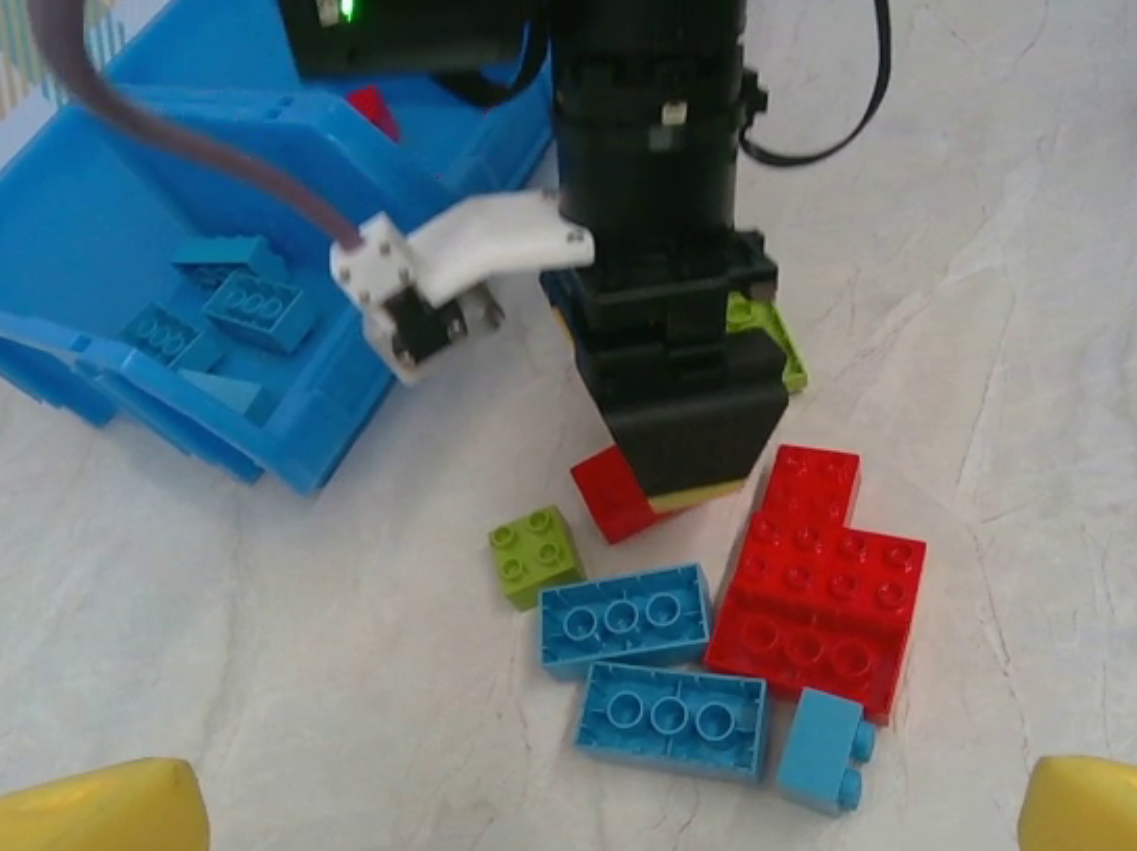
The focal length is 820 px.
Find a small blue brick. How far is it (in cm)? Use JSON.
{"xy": [827, 751], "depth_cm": 25.2}
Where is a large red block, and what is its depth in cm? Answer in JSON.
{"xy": [823, 585], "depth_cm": 29.1}
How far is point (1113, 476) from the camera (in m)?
0.300
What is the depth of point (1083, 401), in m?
0.318
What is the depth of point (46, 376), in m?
0.433
